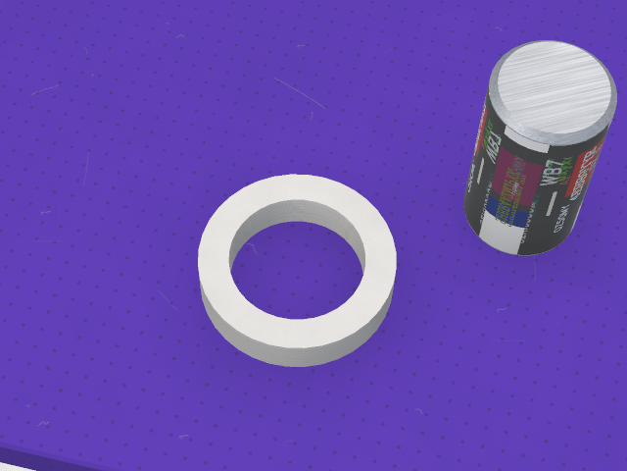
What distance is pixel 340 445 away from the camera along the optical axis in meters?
0.732

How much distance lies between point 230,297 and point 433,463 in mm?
141

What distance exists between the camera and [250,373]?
2.469 ft

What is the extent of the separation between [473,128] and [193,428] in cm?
25.5

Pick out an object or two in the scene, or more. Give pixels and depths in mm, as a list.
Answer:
- can (538, 145): 693 mm

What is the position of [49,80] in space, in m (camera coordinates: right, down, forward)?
(-0.163, -0.095, 0.849)

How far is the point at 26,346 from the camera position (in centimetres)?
75.8

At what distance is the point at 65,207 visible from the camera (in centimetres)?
80.3

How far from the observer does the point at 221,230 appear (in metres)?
0.770

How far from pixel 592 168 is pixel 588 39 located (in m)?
0.168

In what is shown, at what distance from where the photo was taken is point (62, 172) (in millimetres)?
815

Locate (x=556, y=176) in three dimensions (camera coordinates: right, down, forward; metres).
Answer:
(0.127, -0.031, 0.715)

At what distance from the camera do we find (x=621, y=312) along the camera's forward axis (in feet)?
2.545

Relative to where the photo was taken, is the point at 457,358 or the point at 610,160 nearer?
the point at 457,358

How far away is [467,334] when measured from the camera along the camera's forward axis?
0.767 meters

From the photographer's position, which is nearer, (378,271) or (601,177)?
(378,271)

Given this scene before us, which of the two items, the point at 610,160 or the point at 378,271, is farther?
the point at 610,160

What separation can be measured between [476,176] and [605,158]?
111mm
